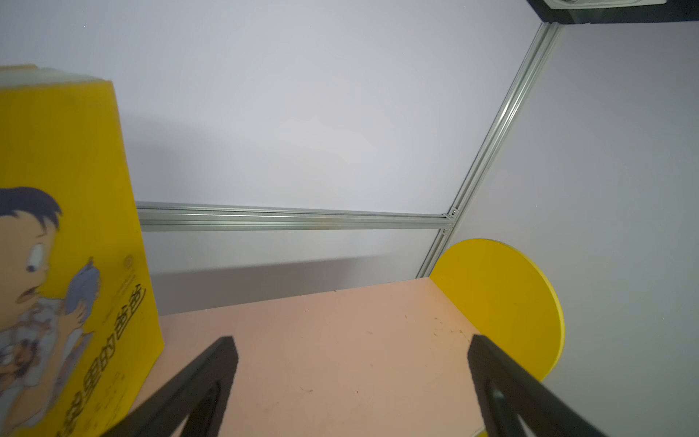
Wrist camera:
Operator: Am I, at my fingertips, closer than 20 cm to the yellow book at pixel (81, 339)? True or false?
Robot: True
